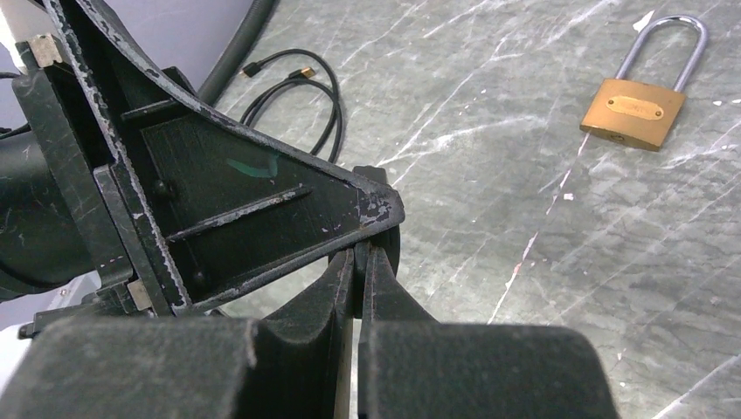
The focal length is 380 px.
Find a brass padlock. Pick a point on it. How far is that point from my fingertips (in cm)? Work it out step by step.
Where the fingertips would meet: pixel (362, 255), depth ≈ 14.9 cm
Brass padlock: pixel (633, 109), depth ≈ 28.4 cm
Ahead = object depth - fingertip depth = 28.4 - 14.9 = 13.5 cm
Right of the fingertips ≈ 20.0 cm
Down from the fingertips ≈ -9.3 cm
Total distance = √(ahead² + right² + down²) = √(13.5² + 20.0² + (-9.3)²) = 25.9 cm
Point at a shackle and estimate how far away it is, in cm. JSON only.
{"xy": [682, 19], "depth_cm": 30.2}
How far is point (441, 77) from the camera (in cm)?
38.3
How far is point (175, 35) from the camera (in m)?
0.524
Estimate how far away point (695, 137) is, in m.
0.275
